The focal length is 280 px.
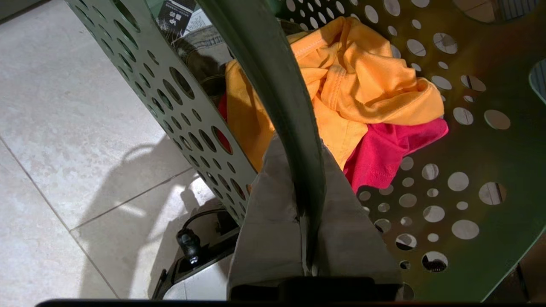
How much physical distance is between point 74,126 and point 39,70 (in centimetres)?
12.7

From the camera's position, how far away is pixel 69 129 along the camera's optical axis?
584 millimetres

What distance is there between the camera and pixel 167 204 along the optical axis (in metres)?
0.65

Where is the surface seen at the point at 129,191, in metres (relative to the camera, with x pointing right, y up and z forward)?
(-0.322, -0.078, 0.624)

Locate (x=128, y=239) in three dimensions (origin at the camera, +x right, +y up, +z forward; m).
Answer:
(-0.331, -0.192, 0.637)

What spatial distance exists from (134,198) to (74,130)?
191mm

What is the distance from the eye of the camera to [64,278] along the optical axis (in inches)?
23.85

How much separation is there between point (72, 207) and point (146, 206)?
0.15 metres

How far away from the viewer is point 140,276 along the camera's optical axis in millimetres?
646

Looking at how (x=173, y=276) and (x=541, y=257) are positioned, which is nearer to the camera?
(x=173, y=276)

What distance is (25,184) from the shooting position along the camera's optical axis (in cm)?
56.8

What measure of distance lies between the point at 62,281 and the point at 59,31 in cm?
53.3

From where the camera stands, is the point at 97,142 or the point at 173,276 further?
the point at 97,142

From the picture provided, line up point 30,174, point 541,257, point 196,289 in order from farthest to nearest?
point 541,257, point 30,174, point 196,289

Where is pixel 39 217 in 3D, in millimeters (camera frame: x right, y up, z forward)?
(-489, -128, 581)

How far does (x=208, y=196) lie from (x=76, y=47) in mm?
424

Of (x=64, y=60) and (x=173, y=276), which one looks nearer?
(x=173, y=276)

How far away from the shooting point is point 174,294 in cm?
40.8

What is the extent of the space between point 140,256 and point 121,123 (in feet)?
1.02

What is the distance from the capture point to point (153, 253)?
64.9 centimetres

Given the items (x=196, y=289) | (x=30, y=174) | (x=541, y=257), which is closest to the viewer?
(x=196, y=289)

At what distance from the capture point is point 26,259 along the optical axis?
1.895 ft

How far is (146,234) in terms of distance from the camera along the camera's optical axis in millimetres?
643
